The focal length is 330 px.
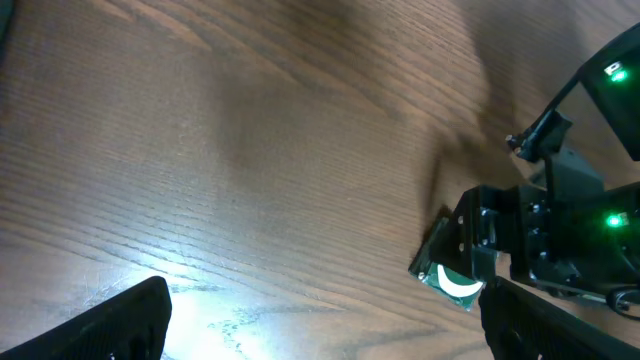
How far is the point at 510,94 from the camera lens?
1.127 ft

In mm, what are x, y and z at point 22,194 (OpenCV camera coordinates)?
(-206, 9, 221)

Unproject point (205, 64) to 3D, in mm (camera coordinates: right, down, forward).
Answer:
(-92, -92, 255)

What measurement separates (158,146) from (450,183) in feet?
0.868

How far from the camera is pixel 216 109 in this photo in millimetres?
258

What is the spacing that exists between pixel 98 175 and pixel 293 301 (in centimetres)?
18.0

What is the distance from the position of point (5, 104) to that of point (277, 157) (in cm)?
18.8

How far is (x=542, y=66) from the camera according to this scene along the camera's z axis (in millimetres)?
356

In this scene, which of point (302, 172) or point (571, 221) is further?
point (302, 172)

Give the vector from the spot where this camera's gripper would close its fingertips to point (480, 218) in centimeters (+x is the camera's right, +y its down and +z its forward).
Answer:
(11.0, -0.8, 12.8)

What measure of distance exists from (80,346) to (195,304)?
0.209 metres

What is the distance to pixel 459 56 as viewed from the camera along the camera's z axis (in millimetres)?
324

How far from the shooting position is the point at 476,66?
33.1cm

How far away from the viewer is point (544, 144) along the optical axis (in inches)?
9.80

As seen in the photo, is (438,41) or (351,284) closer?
(351,284)

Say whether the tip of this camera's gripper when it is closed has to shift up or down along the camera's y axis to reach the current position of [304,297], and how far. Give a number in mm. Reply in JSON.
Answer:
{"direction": "down", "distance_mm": 67}

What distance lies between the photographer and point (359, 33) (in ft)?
0.961

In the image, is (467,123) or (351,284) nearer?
(351,284)

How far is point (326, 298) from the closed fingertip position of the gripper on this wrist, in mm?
203

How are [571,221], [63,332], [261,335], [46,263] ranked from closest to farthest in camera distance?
[63,332]
[571,221]
[46,263]
[261,335]

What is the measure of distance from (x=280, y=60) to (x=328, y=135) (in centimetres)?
7.5

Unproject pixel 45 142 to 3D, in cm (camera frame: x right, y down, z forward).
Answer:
(-19.4, -2.7, 22.5)

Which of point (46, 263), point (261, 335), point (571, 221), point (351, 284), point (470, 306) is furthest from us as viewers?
point (470, 306)

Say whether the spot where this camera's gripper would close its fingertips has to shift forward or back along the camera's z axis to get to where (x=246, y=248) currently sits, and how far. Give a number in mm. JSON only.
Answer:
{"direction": "forward", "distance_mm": 170}

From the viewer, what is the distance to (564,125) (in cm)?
24.4

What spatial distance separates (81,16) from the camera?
231 millimetres

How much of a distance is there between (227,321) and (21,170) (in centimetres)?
18.2
